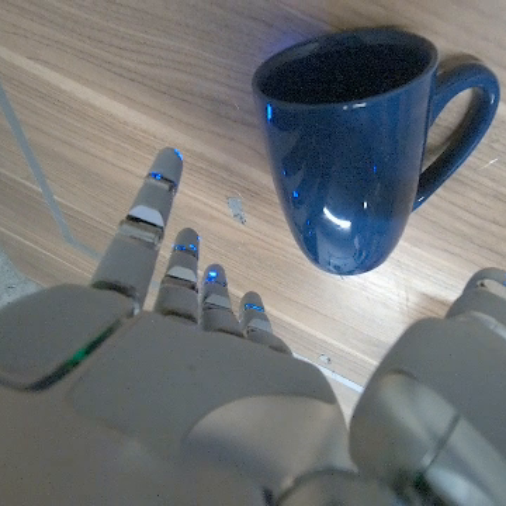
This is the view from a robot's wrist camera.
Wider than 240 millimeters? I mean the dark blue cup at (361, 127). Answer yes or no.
No
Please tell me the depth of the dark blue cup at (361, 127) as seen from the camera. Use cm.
Around 12.3 centimeters
